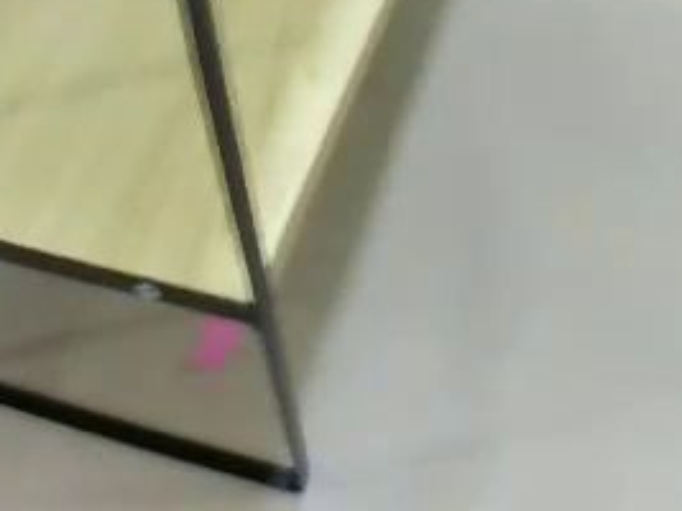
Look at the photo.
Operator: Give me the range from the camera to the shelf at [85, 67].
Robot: 33.7 cm.
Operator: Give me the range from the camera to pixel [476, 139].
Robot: 52.1 cm.
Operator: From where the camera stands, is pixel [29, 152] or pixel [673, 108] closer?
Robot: Pixel [29, 152].
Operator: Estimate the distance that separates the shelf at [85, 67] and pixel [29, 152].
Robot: 4.3 cm.
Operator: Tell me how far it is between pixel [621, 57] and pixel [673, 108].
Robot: 4.9 cm.
